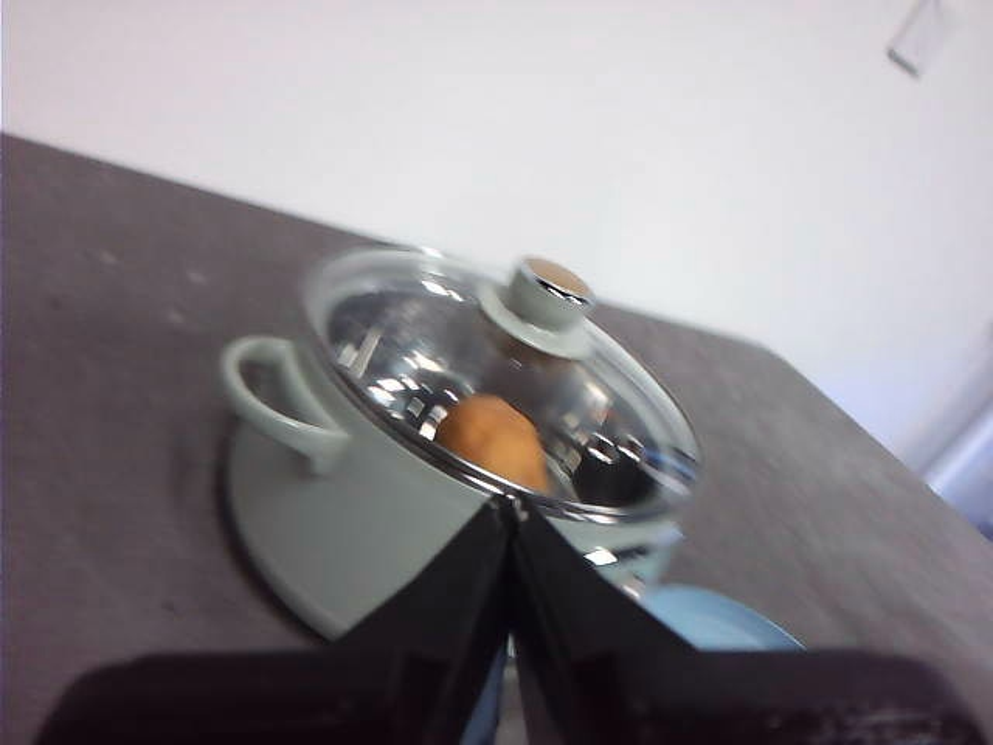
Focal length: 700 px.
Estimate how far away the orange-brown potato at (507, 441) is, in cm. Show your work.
True size: about 6.1 cm
Edge pixels: (448, 412), (545, 460)
Apparent size = sqrt((545 - 448)^2 + (460 - 412)^2) = 108 px
Distance = focal length * true size / apparent size = 700 * 6.1 / 108 = 39.5 cm
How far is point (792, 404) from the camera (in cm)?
101.5
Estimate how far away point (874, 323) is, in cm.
132.9
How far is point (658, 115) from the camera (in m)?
0.901
